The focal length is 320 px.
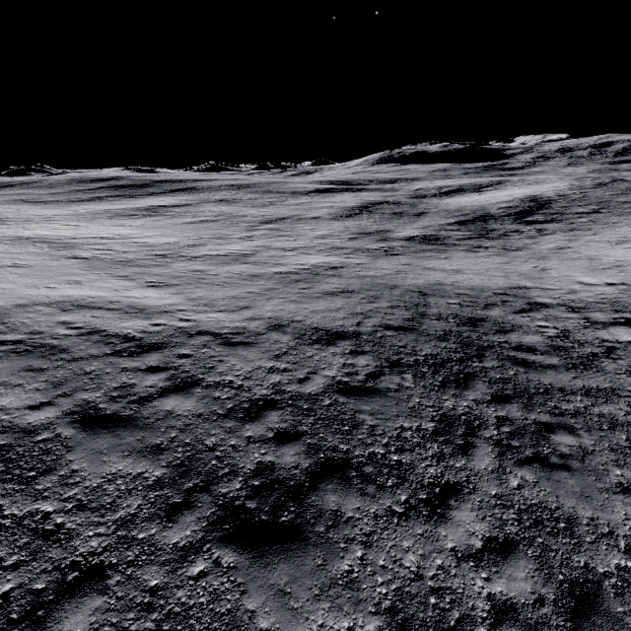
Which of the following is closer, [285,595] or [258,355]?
[285,595]

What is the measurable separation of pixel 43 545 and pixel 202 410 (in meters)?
3.19

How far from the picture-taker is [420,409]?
7945 millimetres

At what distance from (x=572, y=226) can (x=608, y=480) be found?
1180 inches

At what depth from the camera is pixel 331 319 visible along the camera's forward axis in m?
12.0

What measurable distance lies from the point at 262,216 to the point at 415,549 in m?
35.3

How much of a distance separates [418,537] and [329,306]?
9032mm

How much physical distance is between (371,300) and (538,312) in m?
6.98

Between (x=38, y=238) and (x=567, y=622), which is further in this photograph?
(x=38, y=238)

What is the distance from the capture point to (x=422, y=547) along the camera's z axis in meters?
5.09

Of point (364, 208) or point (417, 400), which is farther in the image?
point (364, 208)

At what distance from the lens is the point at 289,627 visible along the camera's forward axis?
4117 millimetres

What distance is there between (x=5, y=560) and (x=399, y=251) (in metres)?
21.3

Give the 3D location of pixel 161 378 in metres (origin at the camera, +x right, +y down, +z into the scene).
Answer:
(-3.98, 1.61, 8.13)

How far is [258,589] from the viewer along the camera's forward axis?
4.43 m

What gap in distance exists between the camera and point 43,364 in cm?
804

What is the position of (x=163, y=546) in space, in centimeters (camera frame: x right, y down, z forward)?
(-229, 348, 474)

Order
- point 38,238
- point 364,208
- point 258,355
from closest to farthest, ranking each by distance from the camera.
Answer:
point 258,355 < point 38,238 < point 364,208

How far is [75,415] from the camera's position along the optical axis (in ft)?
22.1

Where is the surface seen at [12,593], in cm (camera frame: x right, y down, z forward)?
(-389, 356, 404)

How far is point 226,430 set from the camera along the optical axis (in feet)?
22.3

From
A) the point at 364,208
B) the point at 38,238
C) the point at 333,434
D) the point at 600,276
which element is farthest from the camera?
the point at 364,208

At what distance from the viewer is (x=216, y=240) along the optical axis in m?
24.5
